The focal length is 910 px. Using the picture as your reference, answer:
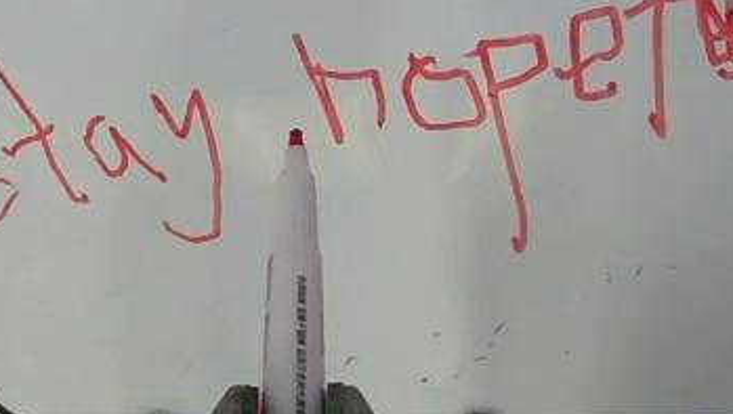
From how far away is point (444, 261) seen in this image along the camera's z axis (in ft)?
1.12

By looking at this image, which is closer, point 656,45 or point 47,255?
point 656,45

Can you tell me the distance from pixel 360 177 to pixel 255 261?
6.0 centimetres

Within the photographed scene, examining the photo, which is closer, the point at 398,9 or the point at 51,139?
the point at 398,9

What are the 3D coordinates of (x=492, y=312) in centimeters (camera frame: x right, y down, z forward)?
(4.7, 4.0, 34.8)

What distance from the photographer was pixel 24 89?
34.2cm

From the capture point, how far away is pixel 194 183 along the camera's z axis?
1.141 feet

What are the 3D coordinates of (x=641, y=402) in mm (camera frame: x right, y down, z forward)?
(106, 76, 354)

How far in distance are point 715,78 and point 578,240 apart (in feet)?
0.23

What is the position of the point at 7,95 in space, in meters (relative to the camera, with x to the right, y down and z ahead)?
(-0.138, -0.043, 0.345)

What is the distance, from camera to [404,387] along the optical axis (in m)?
0.38

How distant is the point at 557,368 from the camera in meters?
0.35

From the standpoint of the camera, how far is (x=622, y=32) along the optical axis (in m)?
0.29

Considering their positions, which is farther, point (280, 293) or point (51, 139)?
point (51, 139)

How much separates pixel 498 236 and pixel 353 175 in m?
0.06

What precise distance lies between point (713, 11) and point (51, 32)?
0.22 m

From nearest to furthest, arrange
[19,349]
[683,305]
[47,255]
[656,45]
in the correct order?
[656,45], [683,305], [47,255], [19,349]

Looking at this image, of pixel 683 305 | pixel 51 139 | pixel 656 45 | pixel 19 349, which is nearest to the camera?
pixel 656 45

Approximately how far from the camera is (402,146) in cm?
32.1

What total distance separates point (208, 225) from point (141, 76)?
64mm

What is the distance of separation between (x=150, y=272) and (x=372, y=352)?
3.88 inches

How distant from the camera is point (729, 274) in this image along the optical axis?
31.9 centimetres

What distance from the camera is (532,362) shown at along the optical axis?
35.6cm
